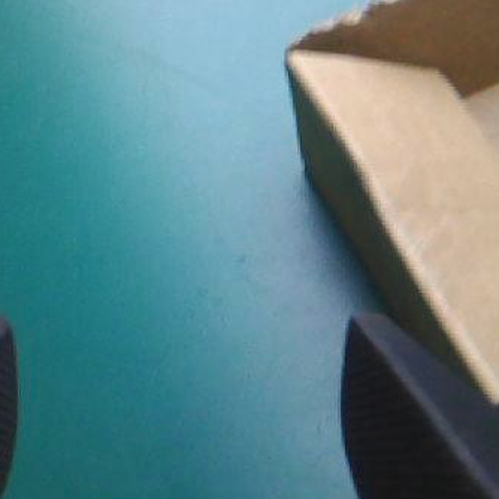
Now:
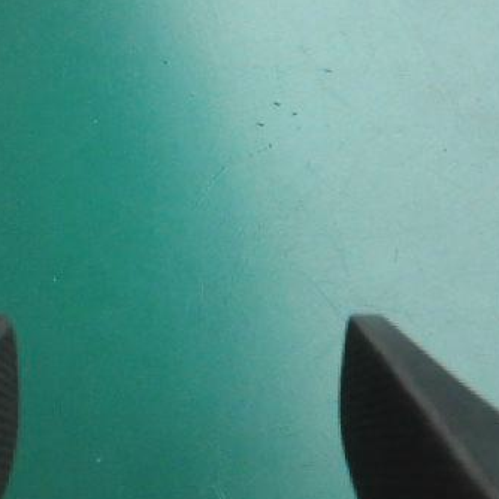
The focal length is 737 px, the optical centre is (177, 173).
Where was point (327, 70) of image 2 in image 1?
[242, 269]
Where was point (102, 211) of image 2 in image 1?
[58, 427]
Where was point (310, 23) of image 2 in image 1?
[221, 223]
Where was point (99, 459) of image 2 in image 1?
out of view
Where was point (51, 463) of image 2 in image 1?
out of view
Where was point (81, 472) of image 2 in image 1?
out of view
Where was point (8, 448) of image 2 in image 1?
on the gripper
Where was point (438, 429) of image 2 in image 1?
on the gripper
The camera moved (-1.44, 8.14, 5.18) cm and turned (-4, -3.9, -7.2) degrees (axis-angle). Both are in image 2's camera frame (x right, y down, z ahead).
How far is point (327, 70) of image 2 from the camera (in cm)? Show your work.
Same point in image 1: (242, 269)
Lens distortion: small
Without the rotation = (242, 269) rotated by (4, 3.9, 7.2) degrees = (283, 228)
Shift in y = 228 − 70 = 158 px
Pixels from centre = 228 − 173 = 55 px
Depth = (focal length × move down − pixels from centre × move ahead) / shift = (737 × 8.14 − 55 × 5.18) / 158 = (5999.18 − 284.9) / 158 = 5714.28 / 158 = 36.2 cm
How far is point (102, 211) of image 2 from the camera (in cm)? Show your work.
Same point in image 1: (58, 427)
Lens distortion: small
Without the rotation = (58, 427) rotated by (4, 3.9, 7.2) degrees = (84, 355)
Shift in y = 355 − 211 = 144 px
Pixels from centre = 355 − 173 = 182 px
Depth = (focal length × move down − pixels from centre × move ahead) / shift = (737 × 8.14 − 182 × 5.18) / 144 = (5999.18 − 942.76) / 144 = 5056.42 / 144 = 35.1 cm
